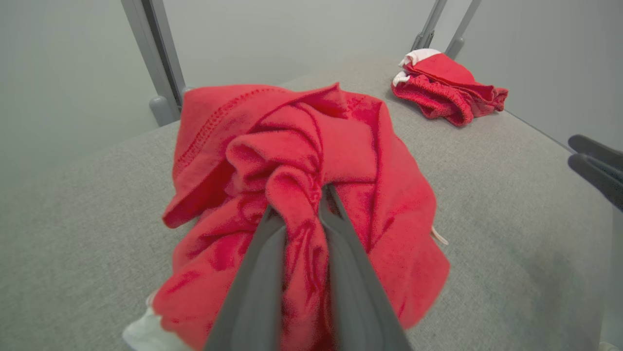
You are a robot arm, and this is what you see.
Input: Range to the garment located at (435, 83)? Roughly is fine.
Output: 34cm, roughly.
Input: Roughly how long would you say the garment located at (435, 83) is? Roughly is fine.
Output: Best guess, 15cm.
